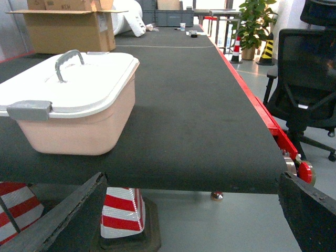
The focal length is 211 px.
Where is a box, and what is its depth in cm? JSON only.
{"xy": [79, 131], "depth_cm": 41.6}
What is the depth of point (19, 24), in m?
1.376
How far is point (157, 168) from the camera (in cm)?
46.2
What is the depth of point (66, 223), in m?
0.072
